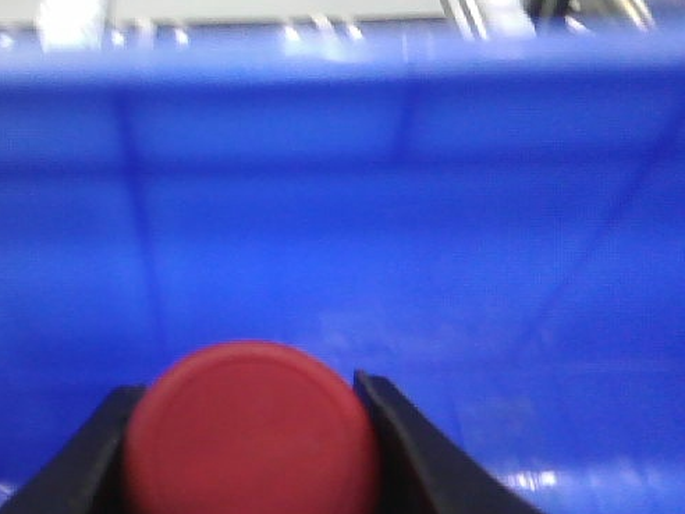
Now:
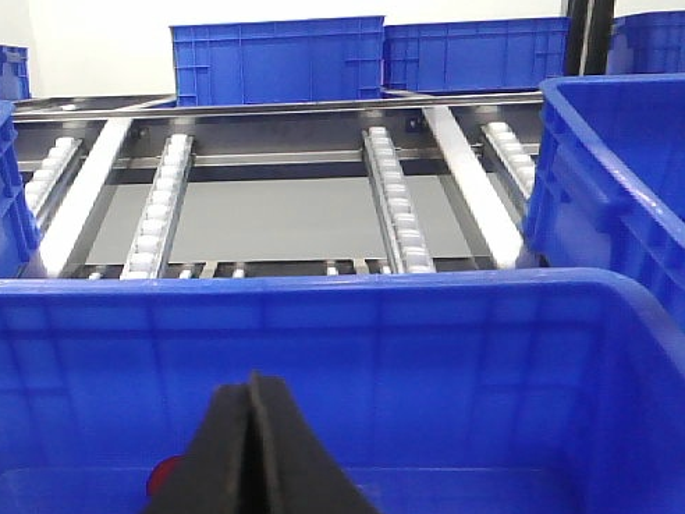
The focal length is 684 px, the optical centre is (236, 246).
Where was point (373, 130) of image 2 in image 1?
out of view
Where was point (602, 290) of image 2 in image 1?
out of view
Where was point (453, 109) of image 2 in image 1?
out of view
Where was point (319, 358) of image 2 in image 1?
[493, 217]
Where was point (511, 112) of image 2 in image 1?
out of view
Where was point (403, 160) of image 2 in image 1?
out of view
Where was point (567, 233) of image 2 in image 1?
out of view
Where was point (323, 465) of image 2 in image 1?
on the gripper
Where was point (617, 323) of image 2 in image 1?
out of view
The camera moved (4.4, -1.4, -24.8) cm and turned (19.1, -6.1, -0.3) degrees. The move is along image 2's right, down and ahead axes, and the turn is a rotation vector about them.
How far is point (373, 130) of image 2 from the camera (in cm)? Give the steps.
In image 1: out of view, so can't triangulate
Depth by eye: about 103.7 cm
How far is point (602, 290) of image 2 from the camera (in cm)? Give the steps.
In image 1: out of view, so can't triangulate
Depth by eye: about 39.6 cm
